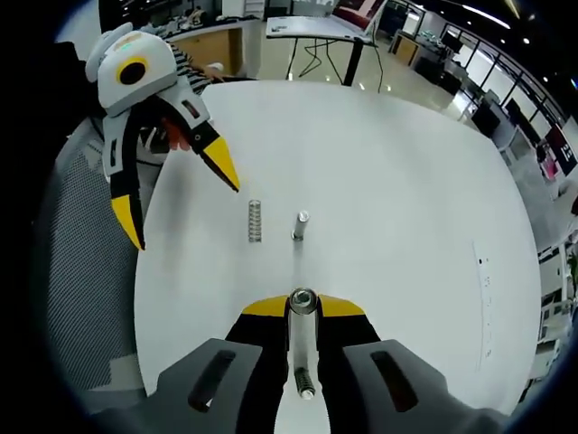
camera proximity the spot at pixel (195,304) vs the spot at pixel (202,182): The spot at pixel (195,304).
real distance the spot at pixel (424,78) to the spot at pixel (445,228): 485.4cm.
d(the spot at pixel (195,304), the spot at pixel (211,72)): 101.2cm.
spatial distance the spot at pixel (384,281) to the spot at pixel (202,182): 28.6cm.
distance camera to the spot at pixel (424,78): 282.9cm.
